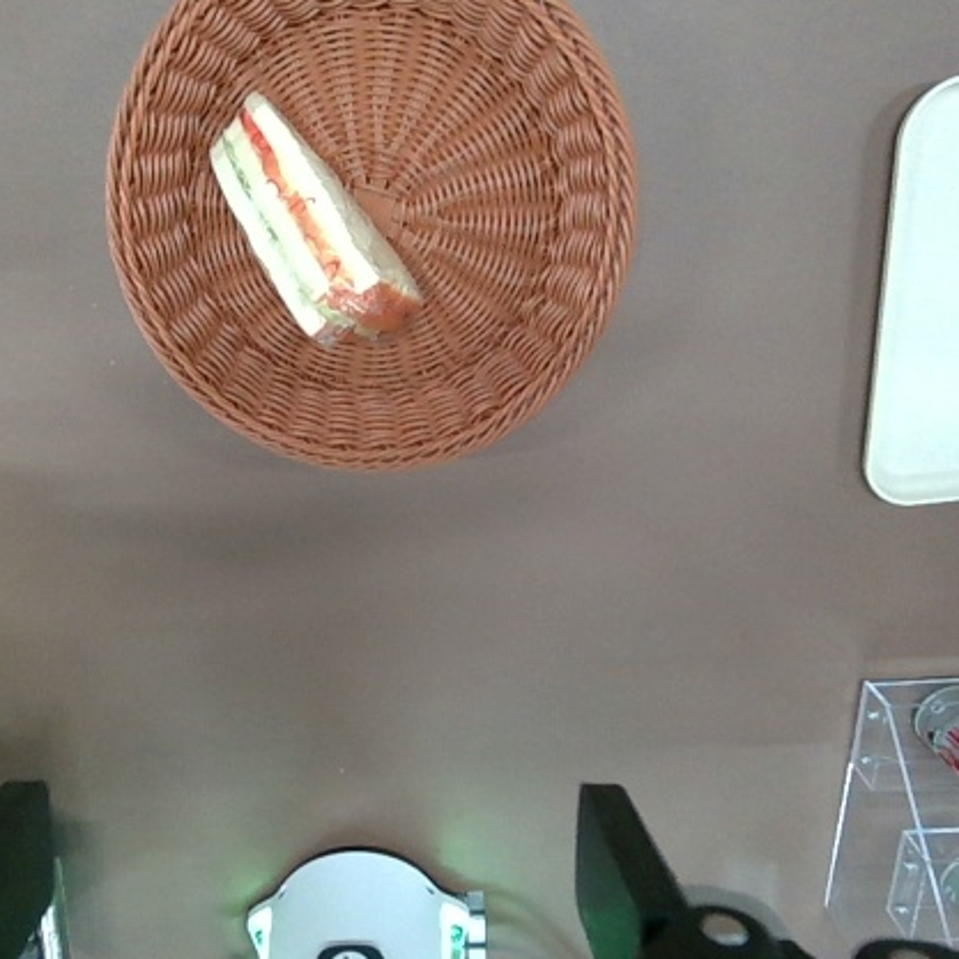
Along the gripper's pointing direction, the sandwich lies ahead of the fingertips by 0.296m.
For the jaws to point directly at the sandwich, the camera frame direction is up.
